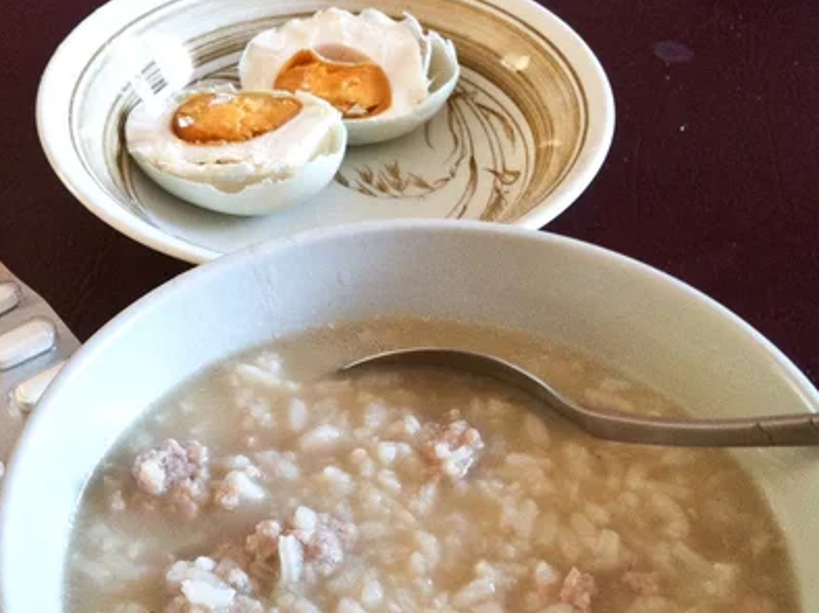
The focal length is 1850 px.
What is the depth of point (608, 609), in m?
0.372
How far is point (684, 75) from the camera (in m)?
0.546
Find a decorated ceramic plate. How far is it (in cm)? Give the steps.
Position in the image: (412, 175)
Edges: (42, 92), (612, 104)
Apparent size = √((612 - 42)² + (104 - 92)²) = 570 px
Physical size ≈ 16.2 cm
Distance from the camera = focal length × physical size / apparent size = 1850 × 16.2 / 570 = 52.6 cm
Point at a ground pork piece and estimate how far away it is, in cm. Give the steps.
Position in the image: (300, 545)
Edges: (248, 551), (352, 539)
Apparent size = √((352 - 248)² + (551 - 539)²) = 105 px
Physical size ≈ 2.1 cm
Distance from the camera = focal length × physical size / apparent size = 1850 × 2.1 / 105 = 37.0 cm
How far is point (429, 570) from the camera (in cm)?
37.7
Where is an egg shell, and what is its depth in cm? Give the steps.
Position in the image: (240, 158)
Edges: (127, 150), (339, 163)
Apparent size = √((339 - 127)² + (163 - 150)²) = 212 px
Physical size ≈ 5.6 cm
Distance from the camera = focal length × physical size / apparent size = 1850 × 5.6 / 212 = 48.9 cm
